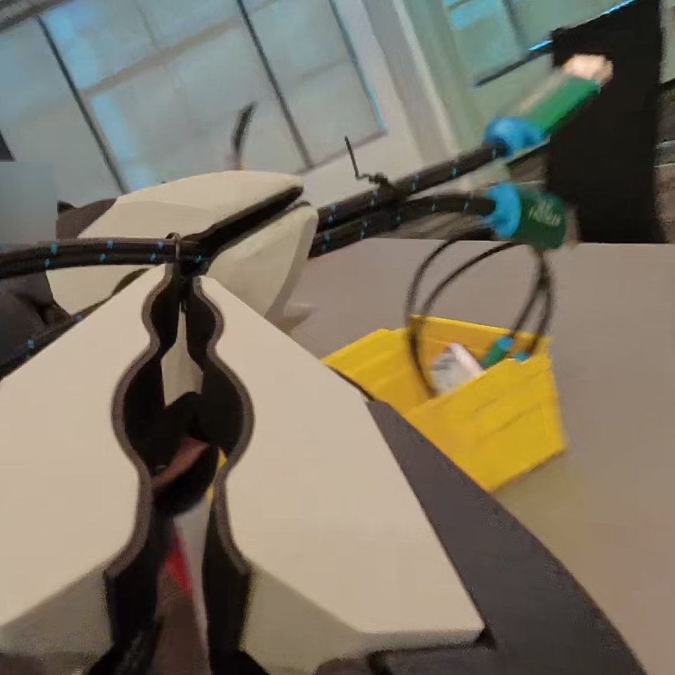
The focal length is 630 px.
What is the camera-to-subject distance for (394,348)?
2.411 ft

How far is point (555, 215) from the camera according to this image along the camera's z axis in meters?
0.240

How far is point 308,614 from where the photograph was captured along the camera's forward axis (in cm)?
6.7

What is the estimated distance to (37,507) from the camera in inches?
2.73

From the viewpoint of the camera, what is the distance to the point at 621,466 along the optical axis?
0.553 metres

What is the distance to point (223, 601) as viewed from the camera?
0.500m

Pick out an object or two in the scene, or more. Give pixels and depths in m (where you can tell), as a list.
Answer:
- yellow bin [483, 409]: 0.545 m
- tie [172, 241]

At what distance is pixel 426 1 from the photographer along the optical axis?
5260mm
